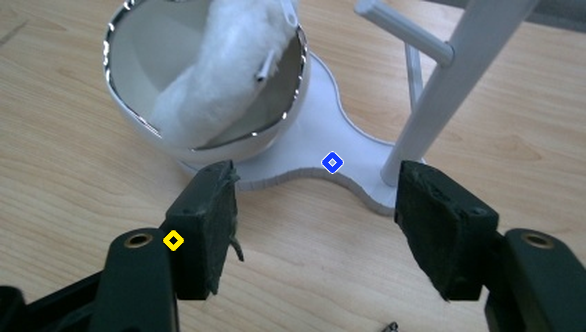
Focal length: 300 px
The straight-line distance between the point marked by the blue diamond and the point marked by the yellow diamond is 18.4 cm.
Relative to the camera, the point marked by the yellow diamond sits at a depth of 6.9 cm.
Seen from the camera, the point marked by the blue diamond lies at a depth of 24.2 cm.
